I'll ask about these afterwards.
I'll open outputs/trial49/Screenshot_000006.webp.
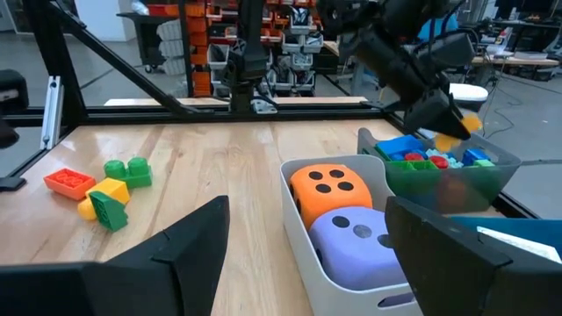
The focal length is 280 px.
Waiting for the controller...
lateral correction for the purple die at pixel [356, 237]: right by 5.3 cm
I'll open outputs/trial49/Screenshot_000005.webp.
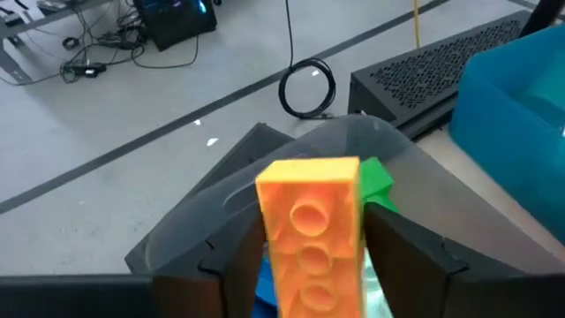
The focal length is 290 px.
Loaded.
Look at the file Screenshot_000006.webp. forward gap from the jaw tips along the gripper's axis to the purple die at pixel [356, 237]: 10.9 cm
